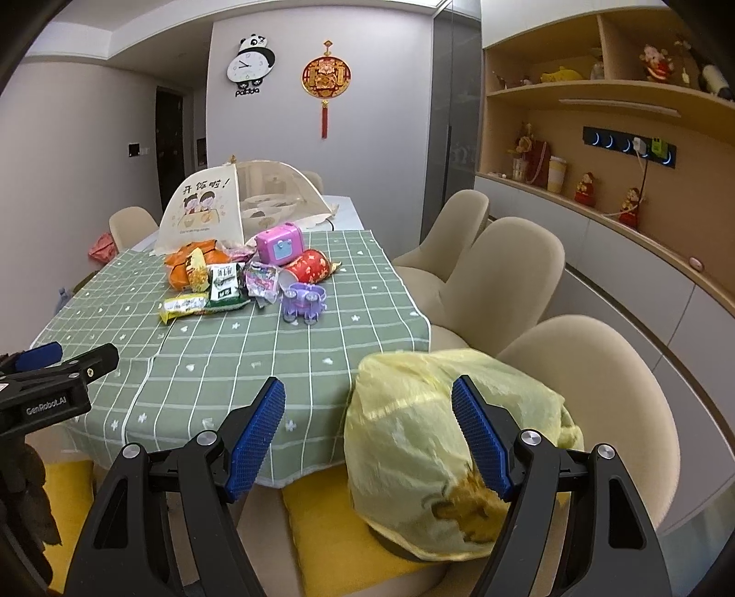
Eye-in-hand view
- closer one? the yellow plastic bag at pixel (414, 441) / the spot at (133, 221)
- The yellow plastic bag at pixel (414, 441).
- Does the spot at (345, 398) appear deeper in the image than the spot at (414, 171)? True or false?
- False.
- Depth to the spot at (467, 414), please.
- 10.0 cm.
